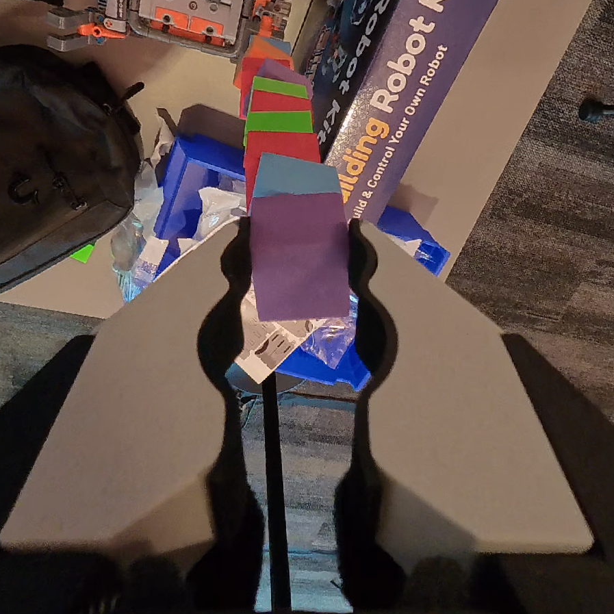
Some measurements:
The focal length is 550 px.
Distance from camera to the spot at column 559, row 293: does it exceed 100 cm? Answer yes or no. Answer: yes
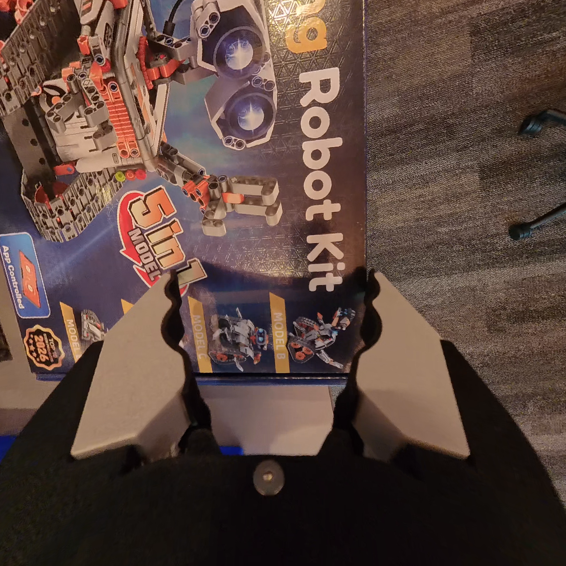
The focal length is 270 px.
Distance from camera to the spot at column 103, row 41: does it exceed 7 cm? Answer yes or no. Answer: yes
